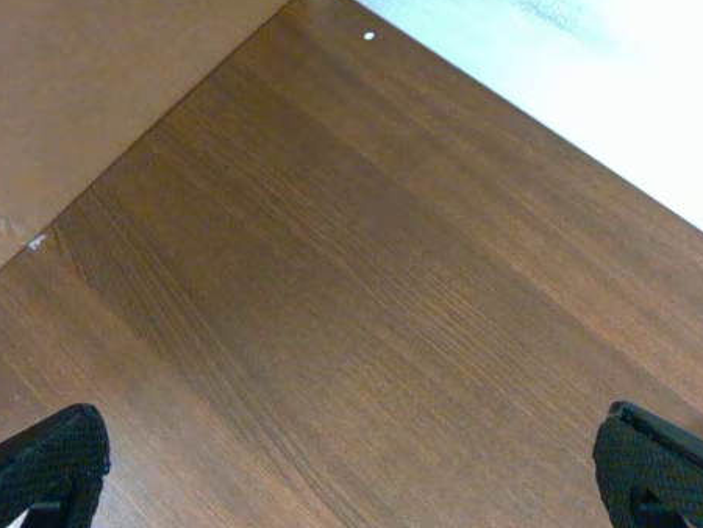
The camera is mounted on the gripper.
Q1. If the gripper moves 70 cm in the direction it points, is it still short of the brown cardboard sheet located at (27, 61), or not? Reply YES or NO.
A1. NO

Q2. Is the brown cardboard sheet on the gripper's right or left side?
A2. Going by the photo, left.

Q3. In camera terms, does the TCP go up or down to point at the brown cardboard sheet?
A3. Up, as the camera sees it.

